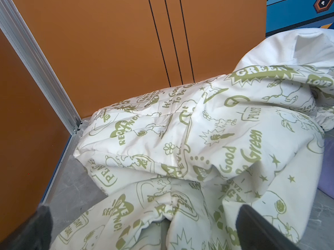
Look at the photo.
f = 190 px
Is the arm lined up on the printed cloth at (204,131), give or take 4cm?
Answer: No
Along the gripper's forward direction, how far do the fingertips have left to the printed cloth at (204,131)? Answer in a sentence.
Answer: Counting only the direction the gripper points, the printed cloth at (204,131) is ahead of the jaw tips by 0.127m.
